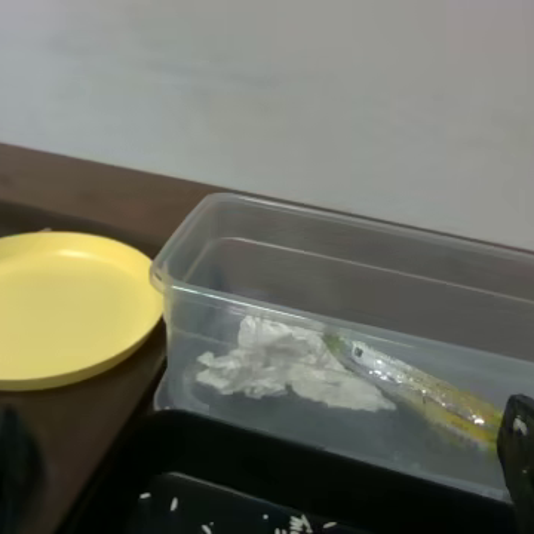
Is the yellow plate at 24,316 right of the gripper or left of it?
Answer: left
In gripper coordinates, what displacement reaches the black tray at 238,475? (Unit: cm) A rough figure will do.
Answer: 1 cm left; 14 cm down; 12 cm forward
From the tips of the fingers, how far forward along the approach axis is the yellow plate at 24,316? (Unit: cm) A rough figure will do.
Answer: about 24 cm
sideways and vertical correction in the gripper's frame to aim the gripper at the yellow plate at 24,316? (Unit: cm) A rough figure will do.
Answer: 17 cm left; 11 cm down
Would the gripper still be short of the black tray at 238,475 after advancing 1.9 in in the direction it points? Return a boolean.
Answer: true
